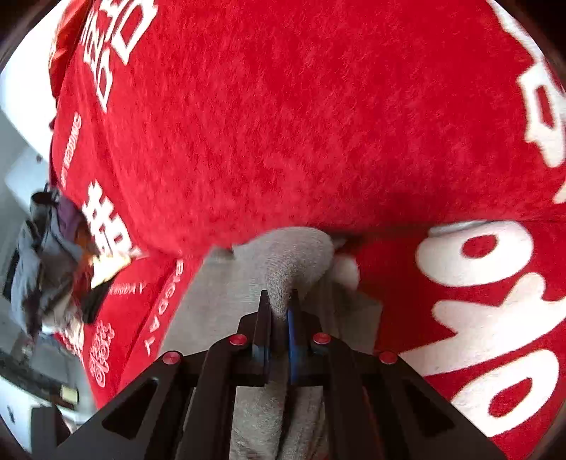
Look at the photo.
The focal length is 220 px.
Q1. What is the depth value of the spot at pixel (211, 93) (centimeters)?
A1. 12.4 cm

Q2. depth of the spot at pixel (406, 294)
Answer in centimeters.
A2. 14.9 cm

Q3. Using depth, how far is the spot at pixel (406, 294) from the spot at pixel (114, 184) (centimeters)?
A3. 51.2 cm

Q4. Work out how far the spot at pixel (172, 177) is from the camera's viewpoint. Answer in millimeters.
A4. 201 mm

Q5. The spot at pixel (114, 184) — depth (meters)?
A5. 0.348 m

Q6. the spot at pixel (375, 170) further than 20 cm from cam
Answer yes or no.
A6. No

